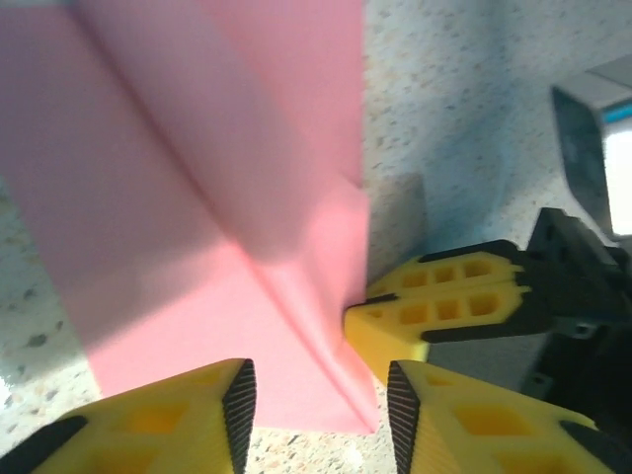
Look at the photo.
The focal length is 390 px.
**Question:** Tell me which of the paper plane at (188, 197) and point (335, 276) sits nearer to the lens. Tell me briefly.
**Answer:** Should be the paper plane at (188, 197).

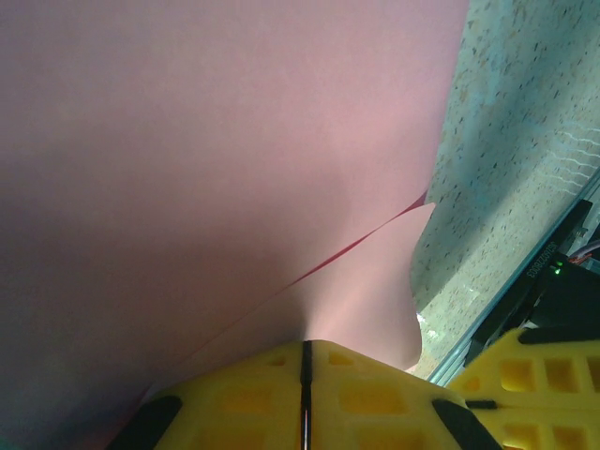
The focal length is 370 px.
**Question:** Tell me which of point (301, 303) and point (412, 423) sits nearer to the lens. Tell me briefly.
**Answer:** Should be point (412, 423).

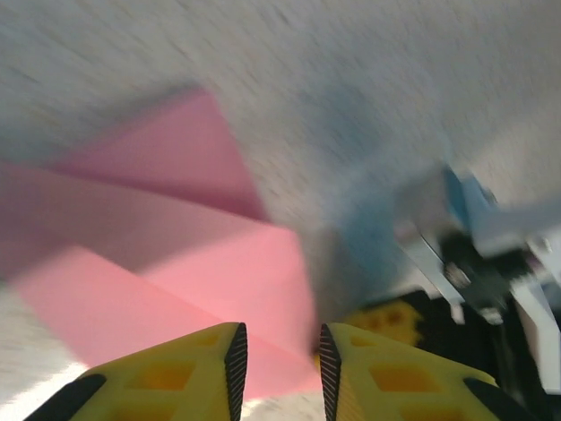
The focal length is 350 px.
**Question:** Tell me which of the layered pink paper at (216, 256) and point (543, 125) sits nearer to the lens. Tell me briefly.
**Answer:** Should be the layered pink paper at (216, 256).

